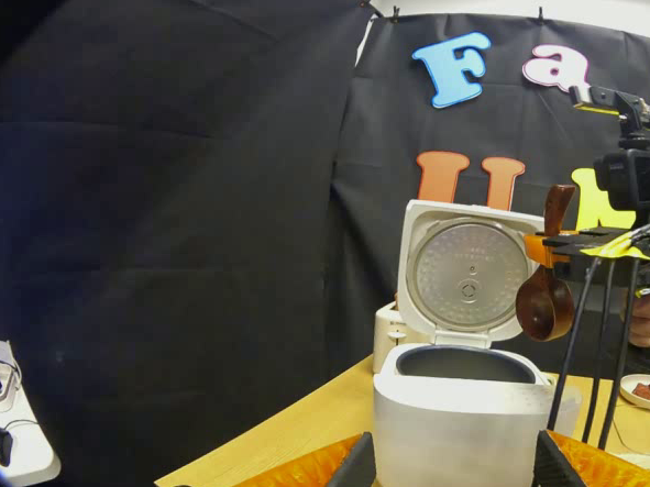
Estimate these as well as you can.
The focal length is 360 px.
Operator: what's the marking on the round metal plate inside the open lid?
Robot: small dots all over it
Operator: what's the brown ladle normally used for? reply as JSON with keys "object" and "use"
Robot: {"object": "ladle", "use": "scooping and serving food or liquid"}
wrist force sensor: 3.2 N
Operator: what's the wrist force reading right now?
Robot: 3.2 N
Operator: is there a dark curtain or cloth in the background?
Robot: Yes, a black cloth covers the background.
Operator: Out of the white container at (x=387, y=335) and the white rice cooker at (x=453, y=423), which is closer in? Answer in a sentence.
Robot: The white rice cooker is nearer.
